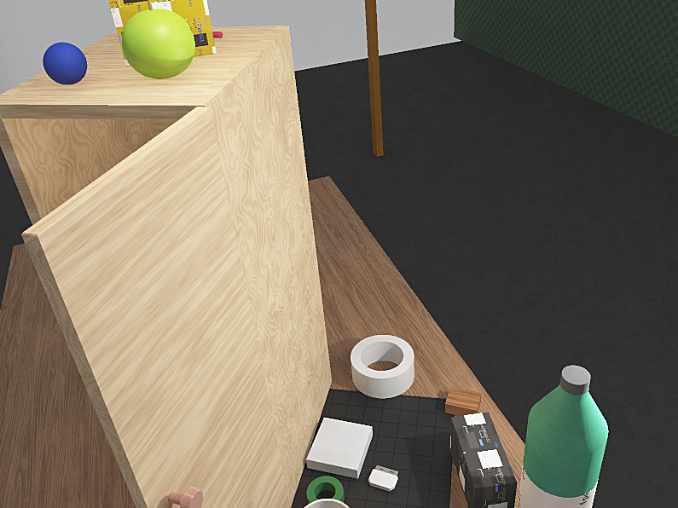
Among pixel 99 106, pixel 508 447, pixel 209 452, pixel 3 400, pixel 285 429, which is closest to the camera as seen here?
pixel 99 106

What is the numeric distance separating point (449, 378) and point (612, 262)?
1.823 m

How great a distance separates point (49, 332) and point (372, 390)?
71.0cm

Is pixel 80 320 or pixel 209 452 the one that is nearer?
pixel 80 320

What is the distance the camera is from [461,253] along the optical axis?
111.43 inches

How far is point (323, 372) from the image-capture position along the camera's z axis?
3.577 ft

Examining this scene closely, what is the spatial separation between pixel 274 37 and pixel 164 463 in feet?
1.615

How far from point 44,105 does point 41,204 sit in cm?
13.3

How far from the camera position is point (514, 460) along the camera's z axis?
0.983m

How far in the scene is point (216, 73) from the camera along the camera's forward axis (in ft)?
2.192

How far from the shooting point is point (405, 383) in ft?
3.634

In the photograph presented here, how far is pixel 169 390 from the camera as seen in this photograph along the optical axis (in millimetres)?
582

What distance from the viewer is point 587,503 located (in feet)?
2.517

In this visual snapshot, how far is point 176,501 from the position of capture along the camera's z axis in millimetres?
601

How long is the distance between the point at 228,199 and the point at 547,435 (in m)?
0.440

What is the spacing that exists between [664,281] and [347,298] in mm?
1755

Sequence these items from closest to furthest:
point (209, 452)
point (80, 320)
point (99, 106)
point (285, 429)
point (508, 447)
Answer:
point (80, 320), point (99, 106), point (209, 452), point (285, 429), point (508, 447)

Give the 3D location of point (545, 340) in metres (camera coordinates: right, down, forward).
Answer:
(0.751, 0.315, 2.325)

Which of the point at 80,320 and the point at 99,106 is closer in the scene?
the point at 80,320

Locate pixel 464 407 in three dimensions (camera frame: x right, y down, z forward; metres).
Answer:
(0.206, 0.253, 1.048)

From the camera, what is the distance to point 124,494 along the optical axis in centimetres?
98.9

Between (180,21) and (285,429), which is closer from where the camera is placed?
(180,21)

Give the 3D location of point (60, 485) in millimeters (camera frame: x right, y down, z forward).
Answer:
(-441, 367, 1013)
